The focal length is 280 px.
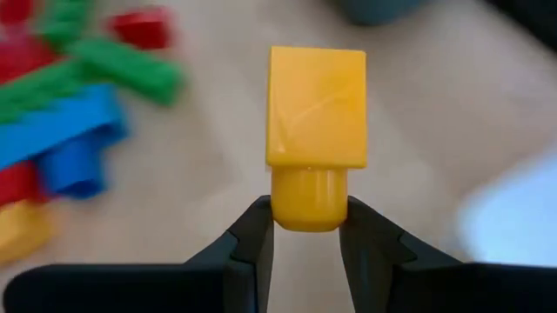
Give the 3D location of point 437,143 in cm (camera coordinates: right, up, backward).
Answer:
(13.5, 1.2, -24.2)

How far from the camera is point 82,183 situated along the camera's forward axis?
0.259 metres

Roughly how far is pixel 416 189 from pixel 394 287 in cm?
19.0

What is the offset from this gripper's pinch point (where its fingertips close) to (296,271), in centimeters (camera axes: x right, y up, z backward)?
(0.2, -7.0, -11.1)

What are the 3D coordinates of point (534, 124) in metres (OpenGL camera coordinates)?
(0.214, 0.028, -0.236)

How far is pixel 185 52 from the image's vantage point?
322mm

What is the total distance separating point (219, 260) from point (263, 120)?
0.223 metres

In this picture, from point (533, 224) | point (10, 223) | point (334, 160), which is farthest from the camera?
point (10, 223)

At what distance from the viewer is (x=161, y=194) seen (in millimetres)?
261

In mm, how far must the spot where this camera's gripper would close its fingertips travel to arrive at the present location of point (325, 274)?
130

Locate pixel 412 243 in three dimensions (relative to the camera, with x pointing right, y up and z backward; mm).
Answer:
(32, -21, -68)

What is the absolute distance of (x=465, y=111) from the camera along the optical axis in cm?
24.9

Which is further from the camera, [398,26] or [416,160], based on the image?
[398,26]

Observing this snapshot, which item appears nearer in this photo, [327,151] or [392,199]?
[327,151]

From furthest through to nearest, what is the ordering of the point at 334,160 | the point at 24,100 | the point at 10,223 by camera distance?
the point at 24,100
the point at 10,223
the point at 334,160

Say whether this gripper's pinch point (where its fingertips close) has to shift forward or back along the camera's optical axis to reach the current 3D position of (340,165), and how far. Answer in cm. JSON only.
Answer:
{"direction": "back", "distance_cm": 2.2}

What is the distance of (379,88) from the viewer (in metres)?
0.270

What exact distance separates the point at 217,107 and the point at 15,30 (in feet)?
0.857

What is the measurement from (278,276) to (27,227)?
21.6 cm

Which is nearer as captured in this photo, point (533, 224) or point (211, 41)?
point (533, 224)

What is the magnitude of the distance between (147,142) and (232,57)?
0.417 feet

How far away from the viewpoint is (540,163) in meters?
0.223

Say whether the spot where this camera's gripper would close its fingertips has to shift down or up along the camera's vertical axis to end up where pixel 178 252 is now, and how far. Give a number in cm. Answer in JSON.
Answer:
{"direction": "down", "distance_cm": 6.1}

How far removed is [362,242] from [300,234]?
0.157m

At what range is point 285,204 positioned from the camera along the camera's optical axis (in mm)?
91

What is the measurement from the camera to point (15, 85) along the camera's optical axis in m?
0.293

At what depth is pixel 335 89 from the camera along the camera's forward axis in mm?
89
